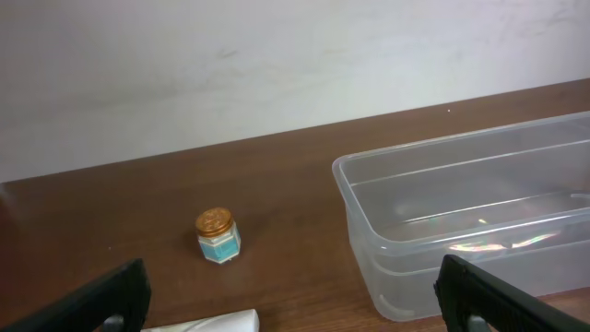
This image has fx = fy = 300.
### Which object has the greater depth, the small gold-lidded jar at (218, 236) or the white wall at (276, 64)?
The white wall.

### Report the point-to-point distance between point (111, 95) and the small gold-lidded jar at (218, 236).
~40 centimetres.

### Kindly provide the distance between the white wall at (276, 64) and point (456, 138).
~36 centimetres.

